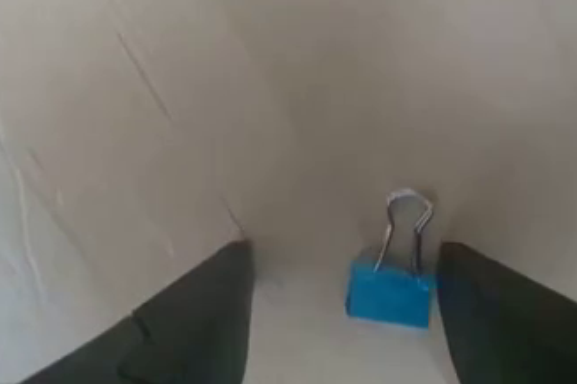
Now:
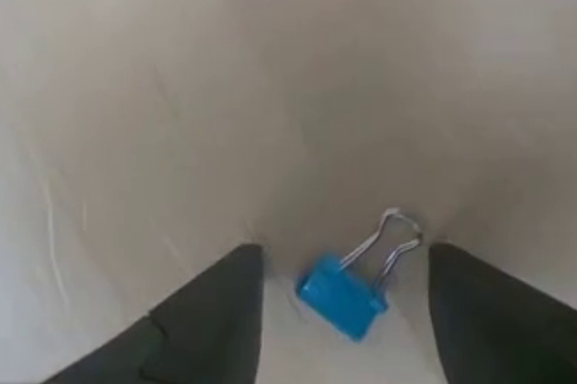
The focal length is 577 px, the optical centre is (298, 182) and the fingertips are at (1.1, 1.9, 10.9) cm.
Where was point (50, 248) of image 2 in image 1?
[25, 237]
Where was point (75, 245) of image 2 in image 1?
[51, 233]
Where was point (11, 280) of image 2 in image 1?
out of view
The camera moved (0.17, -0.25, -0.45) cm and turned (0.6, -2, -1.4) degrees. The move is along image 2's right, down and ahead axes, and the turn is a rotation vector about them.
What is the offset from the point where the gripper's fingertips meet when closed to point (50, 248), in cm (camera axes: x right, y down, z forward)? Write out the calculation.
In image 1: (25, 237)
Lens distortion: small
Corrected for the turn = (25, 237) rotated by (-0.6, 2, 1.4) degrees = (48, 236)
Shift in y = 236 - 248 = -12 px
Pixels from centre = 236 - 182 = 54 px
Depth = (focal length * move down - pixels from centre * move ahead) / shift = (577 * (-0.25) - 54 * (-0.45)) / (-12) = (-144.25 - (-24.3)) / (-12) = -119.95 / (-12) = 10.0 cm
Right of the camera = (x - centre x) * depth / focal length = (50 - 298) * 10.0 / 577 = -4.3 cm
Down from the camera = (y - centre y) * depth / focal length = (248 - 182) * 10.0 / 577 = 1.1 cm
Offset = (right, down, depth) - fingertips = (-4.3, 1.1, 10.0) - (1.1, 1.9, 10.9) = (-5.4, -0.8, -0.9) cm
Between the fingers? no
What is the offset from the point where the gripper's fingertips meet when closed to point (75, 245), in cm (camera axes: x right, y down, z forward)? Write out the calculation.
In image 1: (51, 233)
Lens distortion: small
Corrected for the turn = (51, 233) rotated by (-0.6, 2, 1.4) degrees = (73, 233)
Shift in y = 233 - 245 = -12 px
Pixels from centre = 233 - 182 = 51 px
Depth = (focal length * move down - pixels from centre * move ahead) / shift = (577 * (-0.25) - 51 * (-0.45)) / (-12) = (-144.25 - (-22.95)) / (-12) = -121.3 / (-12) = 10.1 cm
Right of the camera = (x - centre x) * depth / focal length = (75 - 298) * 10.1 / 577 = -3.9 cm
Down from the camera = (y - centre y) * depth / focal length = (245 - 182) * 10.1 / 577 = 1.1 cm
Offset = (right, down, depth) - fingertips = (-3.9, 1.1, 10.1) - (1.1, 1.9, 10.9) = (-5.0, -0.8, -0.8) cm
Between the fingers? maybe
